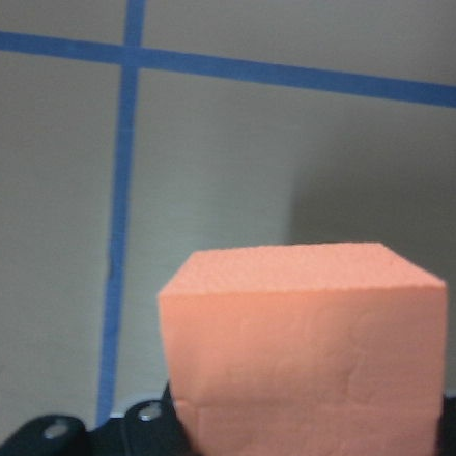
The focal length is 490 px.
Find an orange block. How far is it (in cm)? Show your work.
Pixel: (305, 349)
Edges: (169, 370), (443, 370)
Size in pixels = 443 − 169 = 274 px
Physical size ≈ 6.6 cm
Distance from the camera = focal length × physical size ÷ size in pixels = 490 × 6.6 ÷ 274 = 11.8 cm
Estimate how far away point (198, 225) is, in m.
0.253
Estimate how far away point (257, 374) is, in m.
0.117
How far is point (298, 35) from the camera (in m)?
0.234
